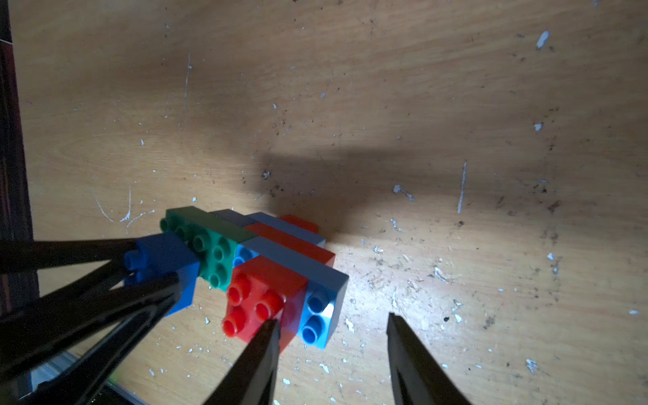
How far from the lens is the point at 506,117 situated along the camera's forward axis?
0.14m

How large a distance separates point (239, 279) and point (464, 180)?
14.4 cm

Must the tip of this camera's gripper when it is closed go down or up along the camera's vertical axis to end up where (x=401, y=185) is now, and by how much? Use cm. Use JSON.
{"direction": "up", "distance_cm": 6.1}

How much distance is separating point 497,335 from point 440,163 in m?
0.11

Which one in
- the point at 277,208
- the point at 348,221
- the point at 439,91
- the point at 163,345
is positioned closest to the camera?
the point at 439,91

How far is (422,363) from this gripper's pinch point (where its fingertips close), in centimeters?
4.0

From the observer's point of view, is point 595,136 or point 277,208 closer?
point 595,136

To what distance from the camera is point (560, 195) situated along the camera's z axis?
0.424ft

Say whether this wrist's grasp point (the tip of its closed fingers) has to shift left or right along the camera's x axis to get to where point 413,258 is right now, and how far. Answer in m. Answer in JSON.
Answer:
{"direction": "right", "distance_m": 0.061}

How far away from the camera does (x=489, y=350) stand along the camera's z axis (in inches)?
5.91

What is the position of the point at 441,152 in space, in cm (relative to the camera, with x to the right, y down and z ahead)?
(7.6, -3.0, 15.1)

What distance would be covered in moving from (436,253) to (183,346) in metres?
0.31

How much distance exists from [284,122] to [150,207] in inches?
8.40

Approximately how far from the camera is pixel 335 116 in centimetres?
17.8

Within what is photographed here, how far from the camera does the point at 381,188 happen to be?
16.9cm

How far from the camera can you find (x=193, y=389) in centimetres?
28.2

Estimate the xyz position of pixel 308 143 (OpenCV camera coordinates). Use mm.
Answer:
(-16, -45, 189)

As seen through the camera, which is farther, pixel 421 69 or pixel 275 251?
pixel 421 69

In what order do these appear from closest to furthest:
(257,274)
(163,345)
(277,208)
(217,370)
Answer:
(257,274) → (277,208) → (217,370) → (163,345)

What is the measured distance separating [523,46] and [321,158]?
13.9 cm

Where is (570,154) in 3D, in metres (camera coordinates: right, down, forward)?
(0.135, -0.024, 0.126)

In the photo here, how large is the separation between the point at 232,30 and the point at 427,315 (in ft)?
0.91

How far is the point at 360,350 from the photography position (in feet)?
0.61

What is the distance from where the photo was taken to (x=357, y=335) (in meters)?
0.19

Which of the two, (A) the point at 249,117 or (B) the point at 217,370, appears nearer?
(A) the point at 249,117

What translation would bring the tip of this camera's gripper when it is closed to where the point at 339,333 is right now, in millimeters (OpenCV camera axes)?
(9, 55, 98)

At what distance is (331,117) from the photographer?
7.04 inches
